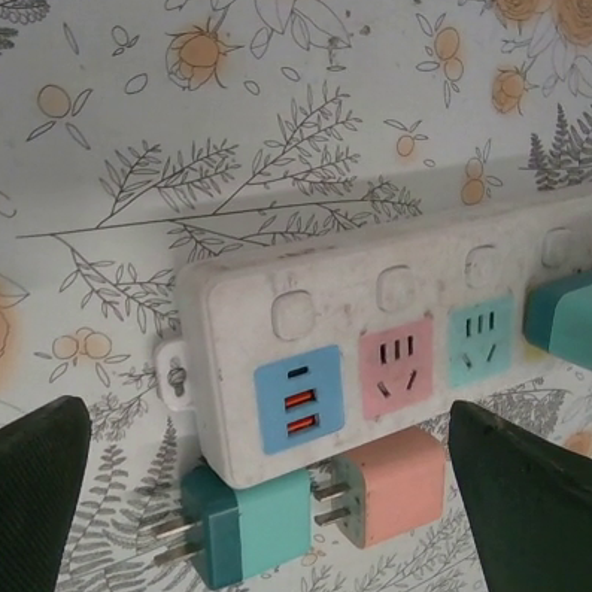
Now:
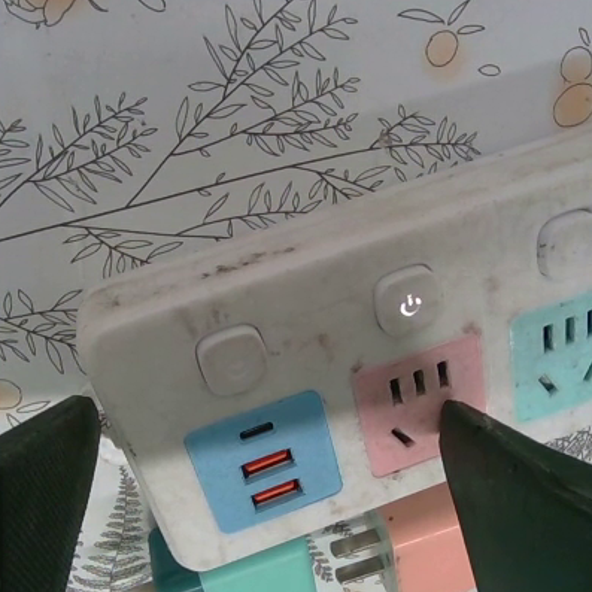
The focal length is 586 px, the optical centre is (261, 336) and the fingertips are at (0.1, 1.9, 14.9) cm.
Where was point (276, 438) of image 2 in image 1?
[309, 379]
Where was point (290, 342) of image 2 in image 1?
[328, 307]
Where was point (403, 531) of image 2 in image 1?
[373, 473]
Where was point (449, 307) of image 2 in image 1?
[418, 298]
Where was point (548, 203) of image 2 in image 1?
[472, 239]
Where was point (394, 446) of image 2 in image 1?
[378, 396]
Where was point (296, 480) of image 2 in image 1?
[315, 416]
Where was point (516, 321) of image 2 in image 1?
[452, 313]
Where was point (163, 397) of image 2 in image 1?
[248, 336]
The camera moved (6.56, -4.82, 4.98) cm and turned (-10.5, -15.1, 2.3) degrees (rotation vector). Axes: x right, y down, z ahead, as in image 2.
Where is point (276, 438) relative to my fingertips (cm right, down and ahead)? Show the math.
In image 1: (309, 379)
Lens distortion: small
With the camera's turn undone = (309, 379) rotated by (10.5, 15.1, -2.3) degrees = (472, 265)
Parallax in x = 472 − 276 = 196 px
Pixels from centre = 472 − 261 = 211 px
Depth = (focal length × move right − pixels from centre × move ahead) / parallax = (586 × 6.56 − 211 × 4.98) / 196 = (3844.16 − 1050.78) / 196 = 2793.38 / 196 = 14.3 cm
Right of the camera = (x − centre x) × depth / focal length = (276 − 261) × 14.3 / 586 = 0.4 cm
Down from the camera = (y − centre y) × depth / focal length = (438 − 336) × 14.3 / 586 = 2.5 cm
Offset = (right, down, depth) − fingertips = (0.4, 2.5, 14.3) − (0.1, 1.9, 14.9) = (0.3, 0.6, -0.6) cm
Would closing now pinch that exact spot? yes
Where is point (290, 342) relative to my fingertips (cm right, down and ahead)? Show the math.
In image 1: (328, 307)
Lens distortion: small
With the camera's turn undone = (328, 307) rotated by (10.5, 15.1, -2.3) degrees = (494, 184)
Parallax in x = 494 − 290 = 204 px
Pixels from centre = 494 − 261 = 233 px
Depth = (focal length × move right − pixels from centre × move ahead) / parallax = (586 × 6.56 − 233 × 4.98) / 204 = (3844.16 − 1160.34) / 204 = 2683.82 / 204 = 13.2 cm
Right of the camera = (x − centre x) × depth / focal length = (290 − 261) × 13.2 / 586 = 0.7 cm
Down from the camera = (y − centre y) × depth / focal length = (342 − 336) × 13.2 / 586 = 0.1 cm
Offset = (right, down, depth) − fingertips = (0.7, 0.1, 13.2) − (0.1, 1.9, 14.9) = (0.6, -1.8, -1.7) cm
Would closing now pinch that exact spot? no
